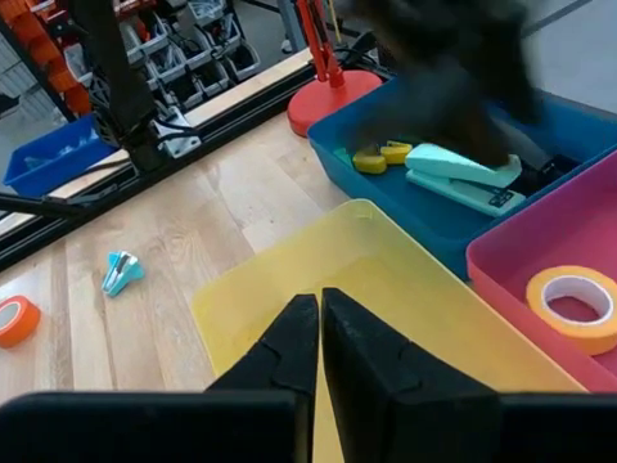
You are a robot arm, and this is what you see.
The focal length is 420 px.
How far off is the spot at column 238, row 346 from whoever took this picture (centimeters)? Use a full sentence. The z-distance from the camera to the spot at column 238, row 346 is 39.4 cm.
Distance between the spot at column 467, row 175 and the spot at column 338, row 275 please
I need it in centimeters. Use a full sentence. From the spot at column 467, row 175 to the spot at column 338, row 275 it is 15.5 cm.
Estimate the distance from the camera to the spot at column 467, row 175. I need it in centimeters. Use a full sentence. Relative to the camera, the spot at column 467, row 175 sits at a depth of 40.8 cm.
Quick sanity check: the spot at column 546, row 241 more than 20 cm out from the camera? Yes
Let me know the depth of the spot at column 338, row 275. I need it in centimeters. Use a full sentence. The spot at column 338, row 275 has a depth from the camera of 41.9 cm.
The spot at column 537, row 163 and the spot at column 573, row 131: distance (centimeters)? Use a full sentence. Measured in 3D, the distance from the spot at column 537, row 163 to the spot at column 573, row 131 is 4.1 cm.
